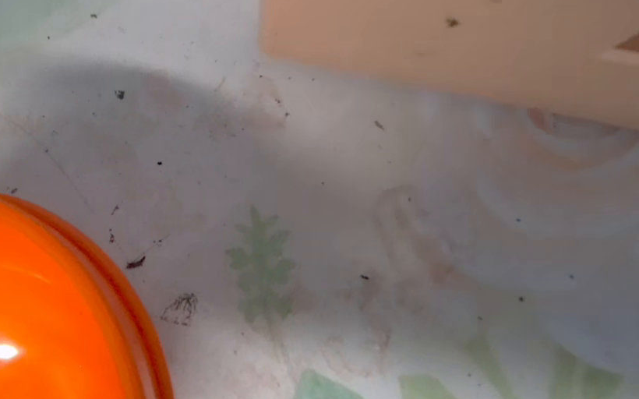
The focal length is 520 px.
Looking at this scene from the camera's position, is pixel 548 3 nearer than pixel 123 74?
Yes

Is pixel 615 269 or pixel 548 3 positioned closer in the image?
pixel 548 3

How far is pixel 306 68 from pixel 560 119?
0.264 feet

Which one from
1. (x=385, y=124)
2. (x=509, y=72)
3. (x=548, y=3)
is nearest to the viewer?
(x=548, y=3)

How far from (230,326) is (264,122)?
66 mm

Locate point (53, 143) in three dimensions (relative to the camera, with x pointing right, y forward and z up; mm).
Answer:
(-94, 171, 19)

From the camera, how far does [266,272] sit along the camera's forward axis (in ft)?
0.590

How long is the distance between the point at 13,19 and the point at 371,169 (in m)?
0.139

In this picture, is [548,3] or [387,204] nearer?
[548,3]

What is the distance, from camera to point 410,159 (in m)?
0.191

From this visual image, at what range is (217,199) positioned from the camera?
17.9 centimetres

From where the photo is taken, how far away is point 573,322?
0.194 metres

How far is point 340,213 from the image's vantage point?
0.608 ft

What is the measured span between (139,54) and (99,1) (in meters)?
0.025

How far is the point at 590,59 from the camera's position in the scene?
0.155 metres

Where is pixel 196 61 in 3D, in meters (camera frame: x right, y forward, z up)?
(-0.043, 0.182, 0.046)

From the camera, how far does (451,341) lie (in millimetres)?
187

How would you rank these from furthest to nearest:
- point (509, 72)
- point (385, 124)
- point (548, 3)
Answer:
point (385, 124)
point (509, 72)
point (548, 3)

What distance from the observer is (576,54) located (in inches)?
6.02

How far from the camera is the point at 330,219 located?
185 millimetres

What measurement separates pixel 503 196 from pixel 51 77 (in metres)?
0.158

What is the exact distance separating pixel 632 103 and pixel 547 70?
0.031 metres

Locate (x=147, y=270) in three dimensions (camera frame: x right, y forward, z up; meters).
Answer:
(-0.059, 0.173, -0.023)
